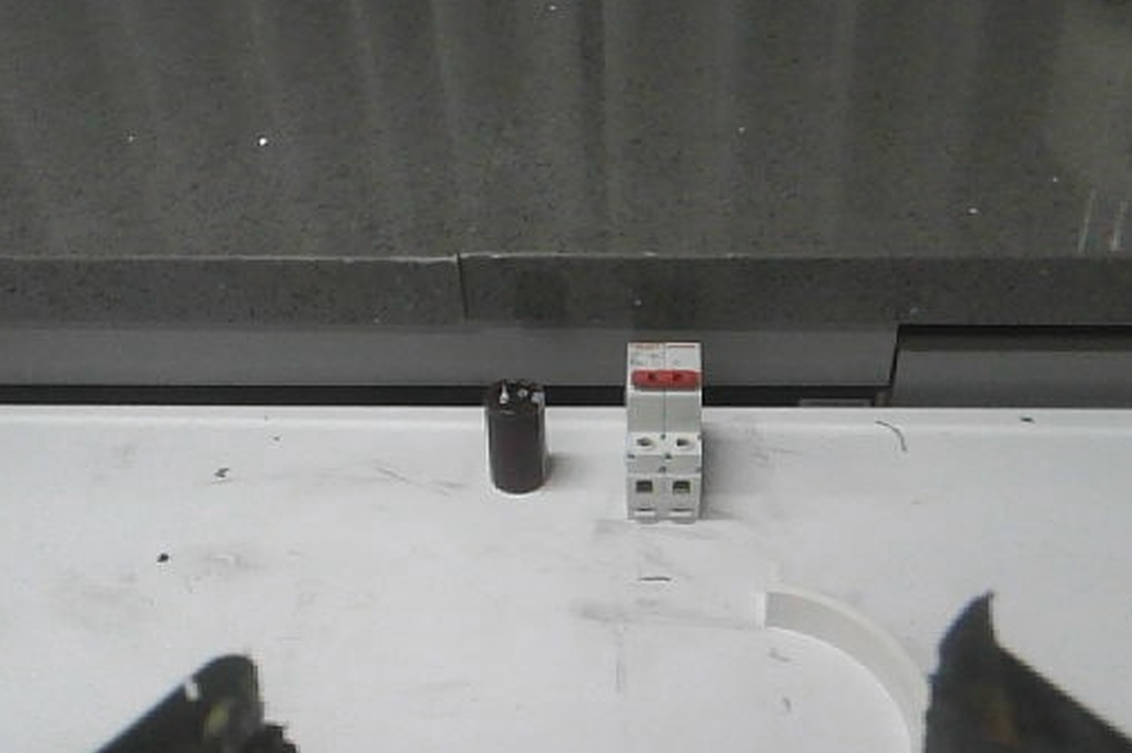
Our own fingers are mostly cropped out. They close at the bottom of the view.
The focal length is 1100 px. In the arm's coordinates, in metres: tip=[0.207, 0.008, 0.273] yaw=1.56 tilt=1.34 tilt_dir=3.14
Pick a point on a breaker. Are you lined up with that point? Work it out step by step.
Breaker: at (664, 370)
Going straight down, the gripper lands: below the picture
Offset right in the picture: about 0.026 m
Offset up in the picture: about 0.358 m
Picture right, in the arm's axes = (cos(yaw), sin(yaw)) = (cos(1.56), sin(1.56)) = (0.011, 1.000)
Picture up, in the arm's axes = (-sin(yaw), cos(yaw)) = (-1.000, 0.011)
Move = offset right * picture right + offset up * picture up = 0.026 * (0.011, 1.000) + 0.358 * (-1.000, 0.011) = (-0.358, 0.030) m
New position = tip + move = (0.207, 0.008) + (-0.358, 0.030) = (-0.151, 0.038) m
Distance to move = sqrt((-0.358)^2 + 0.030^2) = 0.359 m
Lined up (within 0.02 m)? 0.359 >= 0.02, so no
